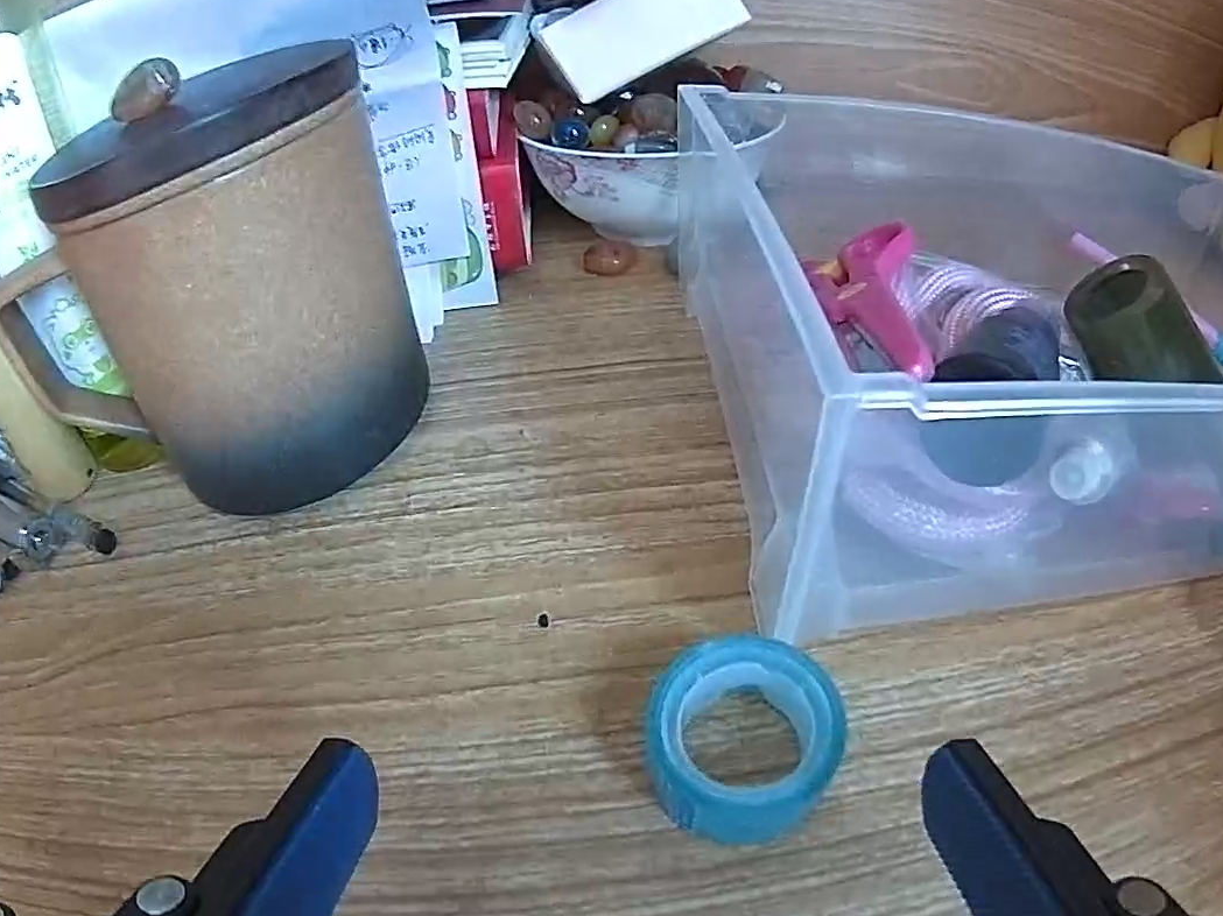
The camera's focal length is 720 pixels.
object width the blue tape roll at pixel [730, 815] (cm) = 3.7
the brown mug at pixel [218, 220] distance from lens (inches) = 4.7
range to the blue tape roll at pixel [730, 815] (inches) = 4.8
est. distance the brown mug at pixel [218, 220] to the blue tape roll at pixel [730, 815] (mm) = 157
